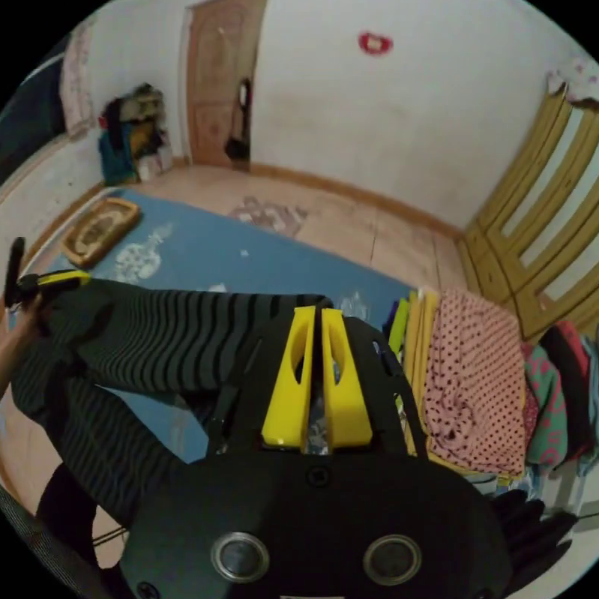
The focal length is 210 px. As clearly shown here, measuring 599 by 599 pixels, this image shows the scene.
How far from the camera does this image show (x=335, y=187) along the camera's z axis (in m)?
2.07

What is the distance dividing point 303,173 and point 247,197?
666 mm

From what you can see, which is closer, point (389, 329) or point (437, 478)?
point (437, 478)

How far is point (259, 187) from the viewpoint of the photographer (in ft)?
6.79

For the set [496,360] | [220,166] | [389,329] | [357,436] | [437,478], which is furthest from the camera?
[220,166]

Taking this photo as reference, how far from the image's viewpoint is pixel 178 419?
0.39 meters

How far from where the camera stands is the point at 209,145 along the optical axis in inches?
84.22

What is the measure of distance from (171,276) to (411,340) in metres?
0.70

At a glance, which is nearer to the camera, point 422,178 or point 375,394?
point 375,394

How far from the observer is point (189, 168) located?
2.35 m

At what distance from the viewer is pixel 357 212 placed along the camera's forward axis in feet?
6.43

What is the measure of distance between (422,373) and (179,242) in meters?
0.84

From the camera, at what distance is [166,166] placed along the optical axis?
7.420 ft

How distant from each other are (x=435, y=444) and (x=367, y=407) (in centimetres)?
26.0

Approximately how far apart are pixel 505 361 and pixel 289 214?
185.3 centimetres

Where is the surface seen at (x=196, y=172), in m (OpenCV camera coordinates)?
(-1.349, -1.639, 2.282)

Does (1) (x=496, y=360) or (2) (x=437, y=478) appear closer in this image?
(2) (x=437, y=478)

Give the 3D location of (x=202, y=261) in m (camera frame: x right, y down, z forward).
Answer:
(-0.324, -0.130, 0.663)

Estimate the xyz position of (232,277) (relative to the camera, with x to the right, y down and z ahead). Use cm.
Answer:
(-20.9, -7.1, 63.6)

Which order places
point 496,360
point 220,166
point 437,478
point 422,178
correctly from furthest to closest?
point 220,166 > point 422,178 > point 496,360 > point 437,478

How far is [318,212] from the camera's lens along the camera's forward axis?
6.167 feet

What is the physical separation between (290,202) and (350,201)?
0.65m

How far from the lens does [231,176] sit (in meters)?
2.21
